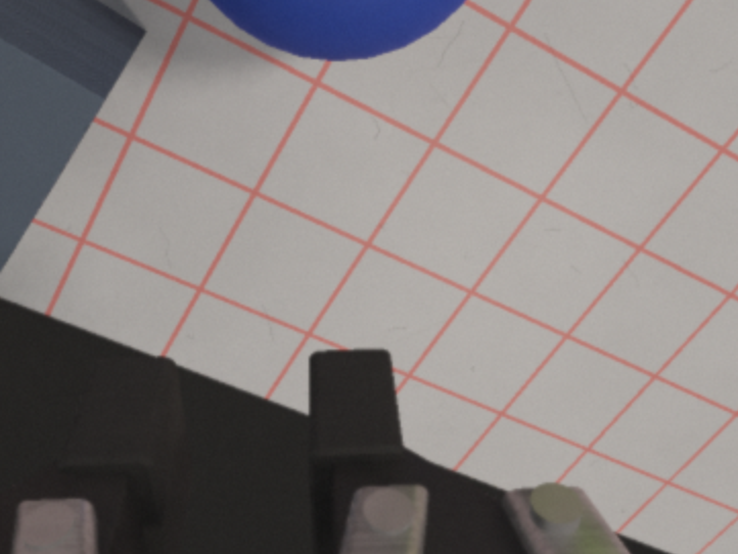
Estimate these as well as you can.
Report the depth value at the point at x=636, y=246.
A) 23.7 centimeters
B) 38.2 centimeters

A) 23.7 centimeters

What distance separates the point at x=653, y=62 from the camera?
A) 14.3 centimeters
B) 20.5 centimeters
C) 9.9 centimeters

B) 20.5 centimeters

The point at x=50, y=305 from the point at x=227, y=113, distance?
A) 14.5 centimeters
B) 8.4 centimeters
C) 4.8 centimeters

B) 8.4 centimeters

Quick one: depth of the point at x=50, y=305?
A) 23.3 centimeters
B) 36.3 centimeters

A) 23.3 centimeters

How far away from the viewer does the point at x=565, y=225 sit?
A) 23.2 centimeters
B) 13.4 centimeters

A) 23.2 centimeters

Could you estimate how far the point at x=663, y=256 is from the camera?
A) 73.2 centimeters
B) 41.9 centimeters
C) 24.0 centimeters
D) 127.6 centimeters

C) 24.0 centimeters

